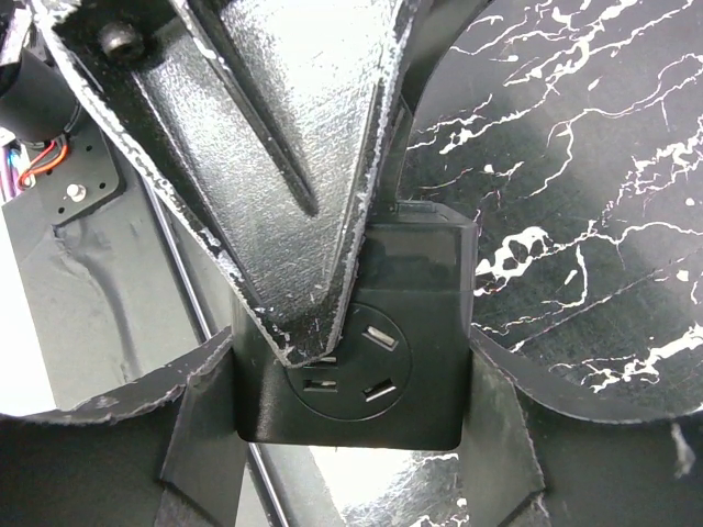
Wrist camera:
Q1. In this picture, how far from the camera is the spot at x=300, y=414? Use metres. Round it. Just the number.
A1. 0.11

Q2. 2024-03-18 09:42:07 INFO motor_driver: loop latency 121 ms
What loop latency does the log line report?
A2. 121 ms

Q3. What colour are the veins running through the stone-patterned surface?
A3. White

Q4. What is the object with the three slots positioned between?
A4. The two gripper jaws

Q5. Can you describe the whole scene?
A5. A dark gripper is holding a black plug-like block with three angled slots in a circle, partly covered by a worn, glossy black piece. On the right is a black surface with white marble-style veins. On the left are a plain grey area, some black hardware and a few coloured wires.

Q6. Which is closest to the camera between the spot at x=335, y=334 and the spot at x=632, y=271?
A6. spot at x=335, y=334

